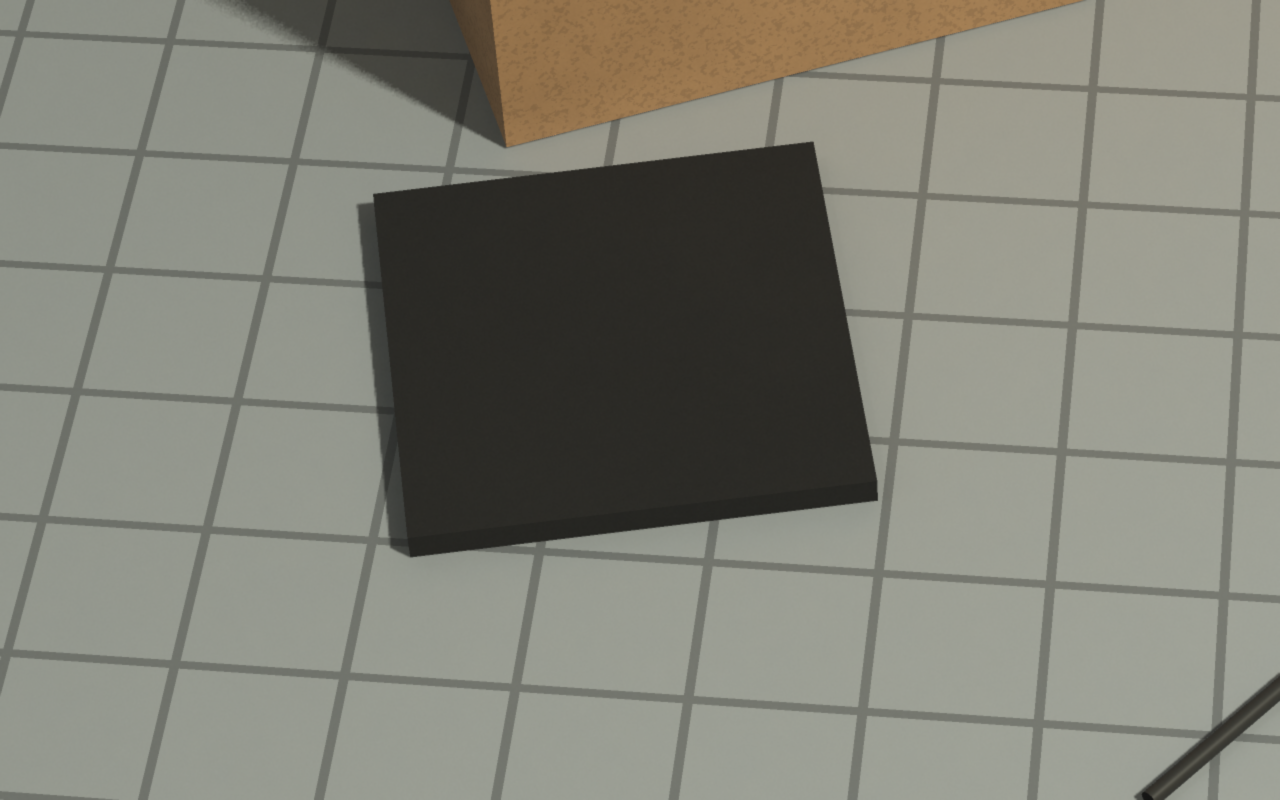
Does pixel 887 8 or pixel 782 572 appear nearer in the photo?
pixel 782 572

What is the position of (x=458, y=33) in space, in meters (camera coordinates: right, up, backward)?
(-0.045, 0.091, -1.135)

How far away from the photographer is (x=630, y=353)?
1.055m

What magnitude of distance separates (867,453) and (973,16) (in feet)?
0.470

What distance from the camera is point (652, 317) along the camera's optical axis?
1.061 meters

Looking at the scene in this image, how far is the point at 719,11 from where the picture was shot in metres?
1.095

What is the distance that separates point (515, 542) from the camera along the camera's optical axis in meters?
1.028

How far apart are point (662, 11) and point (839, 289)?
83 mm

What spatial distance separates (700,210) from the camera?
3.551ft

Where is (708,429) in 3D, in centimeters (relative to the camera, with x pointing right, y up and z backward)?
(1.6, -0.7, -103.9)

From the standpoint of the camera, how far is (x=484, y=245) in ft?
3.540

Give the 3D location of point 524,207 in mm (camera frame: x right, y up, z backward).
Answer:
(-27, 46, -1086)

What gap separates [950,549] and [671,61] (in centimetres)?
15.4

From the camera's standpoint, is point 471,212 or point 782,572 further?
point 471,212

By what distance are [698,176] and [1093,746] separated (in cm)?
18.6

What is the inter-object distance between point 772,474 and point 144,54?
0.214m

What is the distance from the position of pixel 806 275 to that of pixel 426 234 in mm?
91

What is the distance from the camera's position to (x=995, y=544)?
1.022 meters

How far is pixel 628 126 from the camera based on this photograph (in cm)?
111.1

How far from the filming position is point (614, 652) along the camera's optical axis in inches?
39.68
